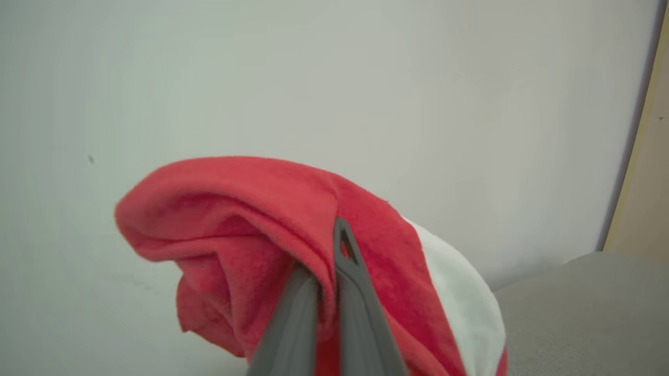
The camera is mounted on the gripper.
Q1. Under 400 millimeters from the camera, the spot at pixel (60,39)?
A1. yes

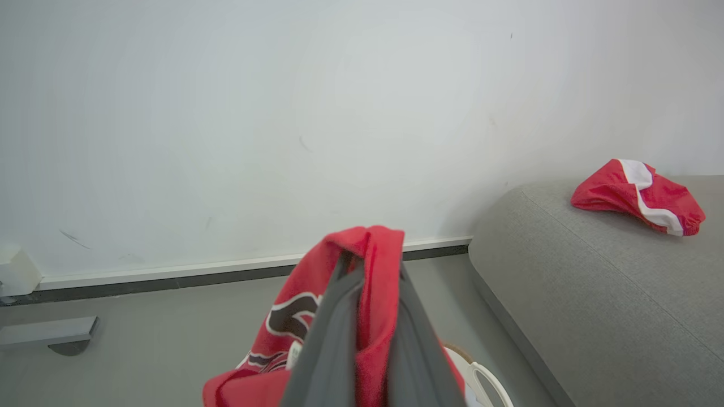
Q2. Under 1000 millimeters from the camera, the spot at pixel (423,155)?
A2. yes

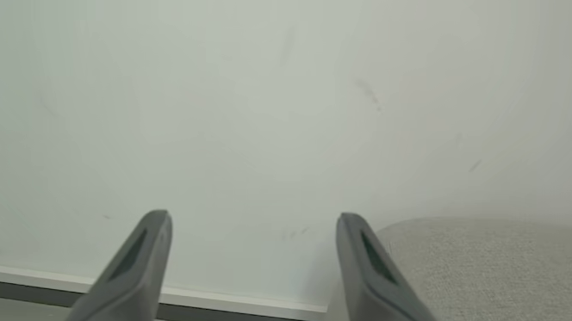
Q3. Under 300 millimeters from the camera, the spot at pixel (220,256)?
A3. no

